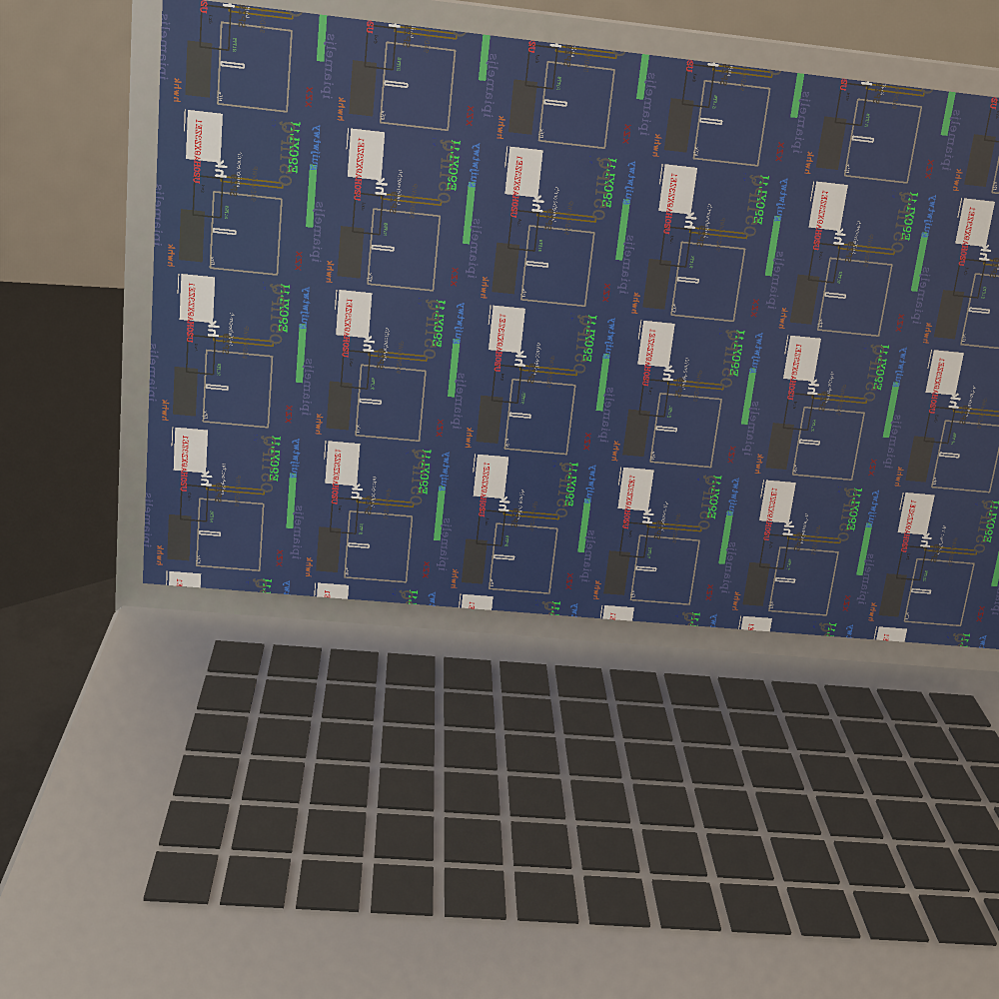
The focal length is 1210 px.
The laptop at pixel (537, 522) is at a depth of 42 cm.
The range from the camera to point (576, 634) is 43 cm.
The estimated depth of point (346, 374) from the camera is 40 cm.
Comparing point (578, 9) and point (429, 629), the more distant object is point (578, 9).
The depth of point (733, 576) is 43 cm.
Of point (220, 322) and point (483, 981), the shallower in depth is point (483, 981).
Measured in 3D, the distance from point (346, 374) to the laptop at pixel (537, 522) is 8 cm.
